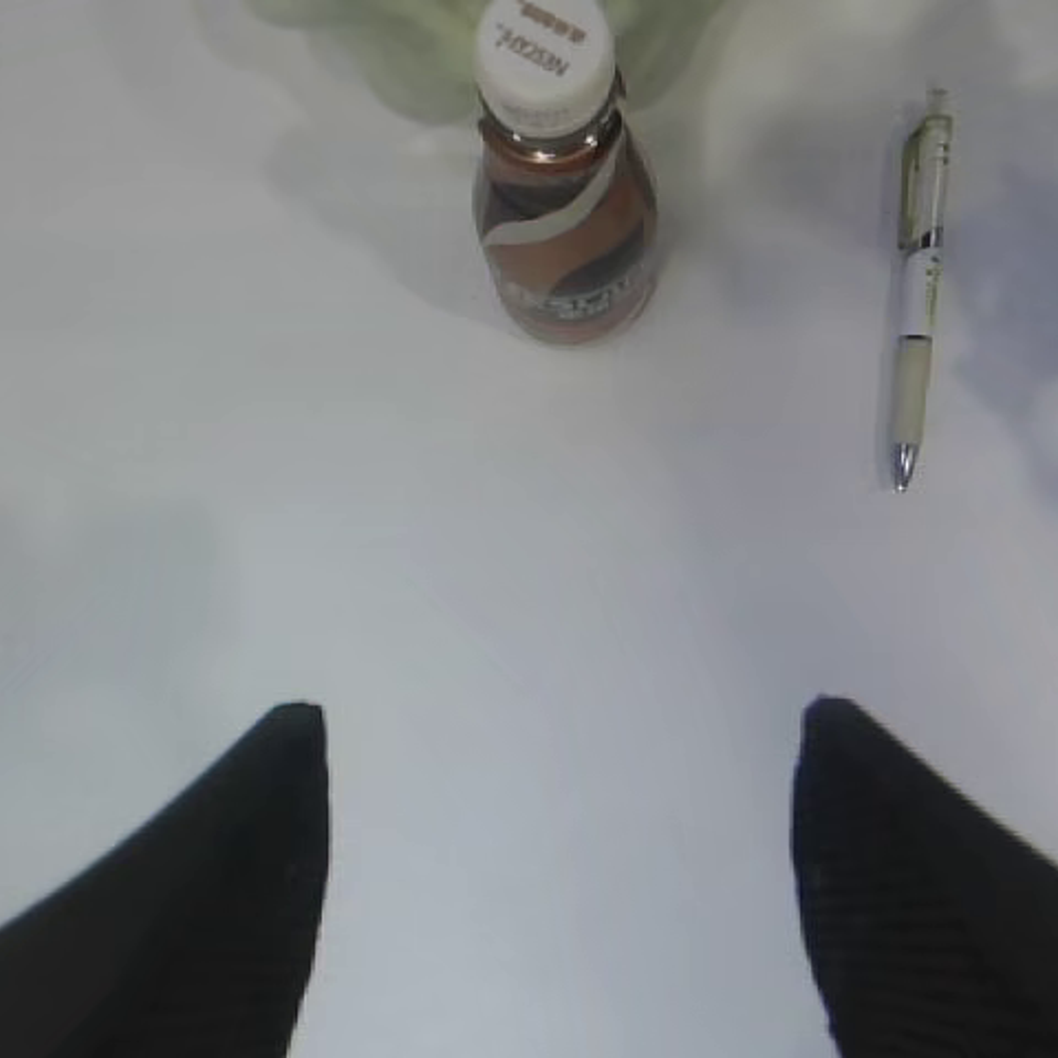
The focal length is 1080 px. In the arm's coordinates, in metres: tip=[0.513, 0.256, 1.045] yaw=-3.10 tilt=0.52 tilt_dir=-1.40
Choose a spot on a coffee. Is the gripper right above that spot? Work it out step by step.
Coffee: at (560, 223)
Where the gripper would land: (606, 697)
Error right in the picture ≈ -0.011 m
Error up in the picture ≈ 0.132 m
Picture right, in the arm's axes = (cos(yaw), sin(yaw)) = (cos(-3.10), sin(-3.10)) = (-0.999, -0.042)
Picture up, in the arm's axes = (-sin(yaw), cos(yaw)) = (0.042, -0.999)
Move = error right × picture right + error up × picture up = -0.011 × (-0.999, -0.042) + 0.132 × (0.042, -0.999) = (0.017, -0.131) m
Target = tip + move = (0.513, 0.256) + (0.017, -0.131) = (0.530, 0.125) m
Distance to move = √(0.017² + (-0.131)²) = 0.132 m
Lined up (within 0.02 m)? 0.132 ≥ 0.02, so no
